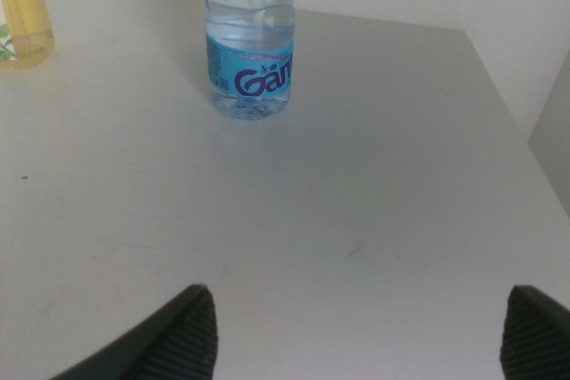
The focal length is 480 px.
<question>Using the camera on my hand, how far up or down is the yellow bottle located at (26, 40) from where I point?</question>
<answer>The yellow bottle located at (26, 40) is 5.3 cm up.</answer>
<question>how far in front of the tool tip is the yellow bottle located at (26, 40), along the approach</question>
<answer>The yellow bottle located at (26, 40) is 31.8 cm ahead.</answer>
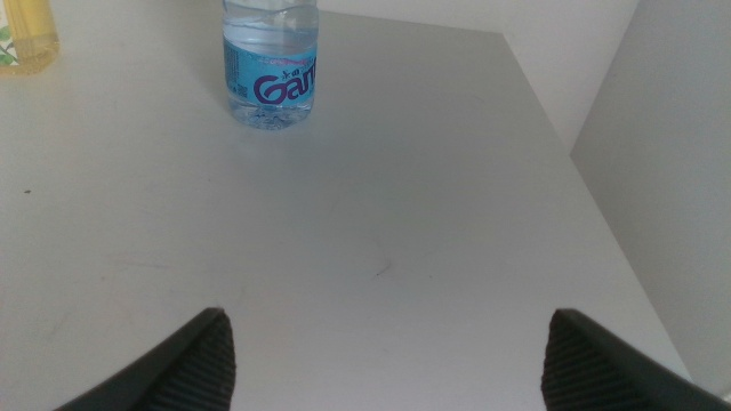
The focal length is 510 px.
<question>Using the camera on my hand, how far up or down is the yellow bottle located at (29, 38) from where I point?</question>
<answer>The yellow bottle located at (29, 38) is 5.8 cm up.</answer>
<question>how far in front of the tool tip is the yellow bottle located at (29, 38), along the approach</question>
<answer>The yellow bottle located at (29, 38) is 31.9 cm ahead.</answer>
